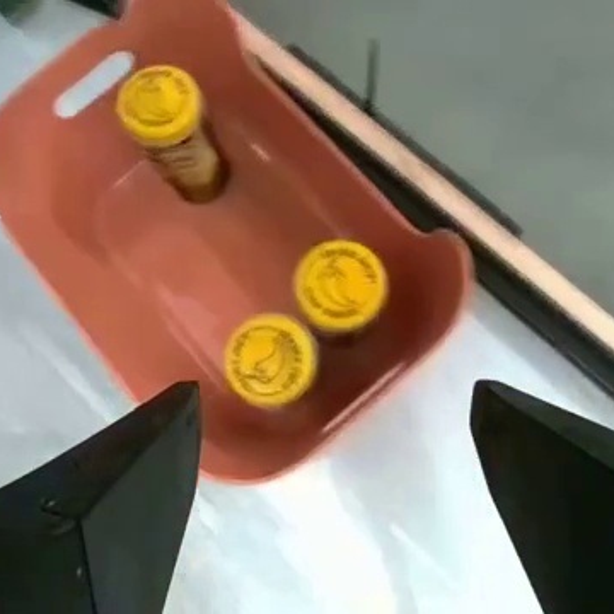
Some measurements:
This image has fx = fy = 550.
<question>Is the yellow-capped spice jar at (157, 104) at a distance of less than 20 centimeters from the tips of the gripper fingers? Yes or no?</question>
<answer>no</answer>
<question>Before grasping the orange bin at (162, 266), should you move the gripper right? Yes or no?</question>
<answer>no</answer>
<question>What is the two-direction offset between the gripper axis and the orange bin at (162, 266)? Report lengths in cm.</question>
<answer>To center the orange bin at (162, 266) on the tool axis, the gripper moves 10.9 centimeters left and 6.5 centimeters down.</answer>
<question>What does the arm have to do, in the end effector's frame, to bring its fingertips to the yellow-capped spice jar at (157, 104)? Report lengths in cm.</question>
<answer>In the tool frame, the offset from the fingertips to the yellow-capped spice jar at (157, 104) is 8.9 centimeters left, 5.4 centimeters up and 25.4 centimeters forward.</answer>
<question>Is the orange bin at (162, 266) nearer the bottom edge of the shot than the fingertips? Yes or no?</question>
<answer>No.</answer>
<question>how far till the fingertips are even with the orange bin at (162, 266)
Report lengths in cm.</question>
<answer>Along the gripper's pointing direction, the orange bin at (162, 266) lies ahead of the fingertips by 31.8 centimeters.</answer>
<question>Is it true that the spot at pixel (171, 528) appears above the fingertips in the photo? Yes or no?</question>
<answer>No.</answer>
